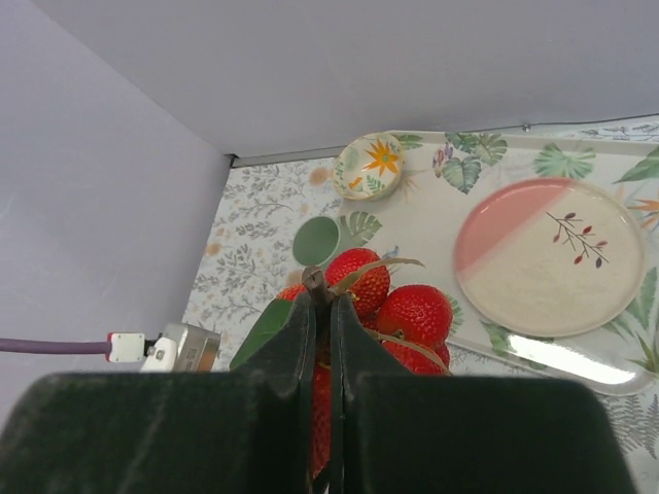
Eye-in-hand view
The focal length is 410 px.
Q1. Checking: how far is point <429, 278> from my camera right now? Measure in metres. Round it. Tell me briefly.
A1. About 0.56 m from the camera.

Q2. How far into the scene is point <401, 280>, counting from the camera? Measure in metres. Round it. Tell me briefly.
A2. Around 0.58 m.

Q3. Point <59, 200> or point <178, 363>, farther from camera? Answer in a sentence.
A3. Point <59, 200> lies farther out.

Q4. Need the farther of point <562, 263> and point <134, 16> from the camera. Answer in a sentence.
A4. Point <134, 16> sits farther back.

